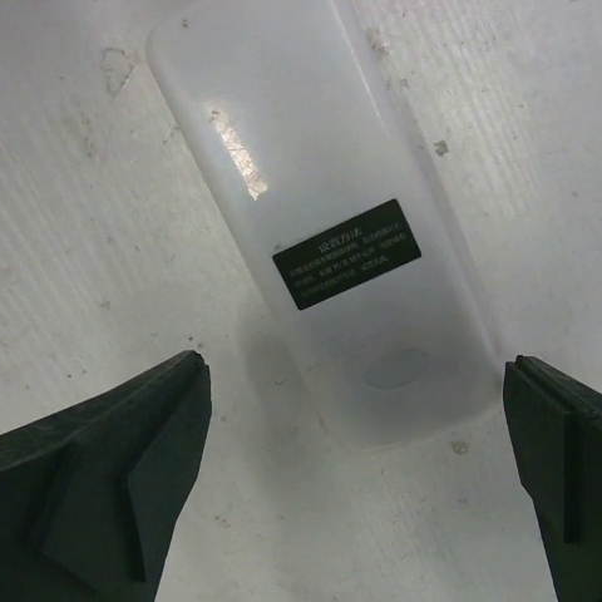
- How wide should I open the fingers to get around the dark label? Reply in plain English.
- The breadth of the dark label is about 0.6 inches.
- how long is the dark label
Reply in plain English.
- The real-world length of the dark label comes to approximately 1.4 inches.
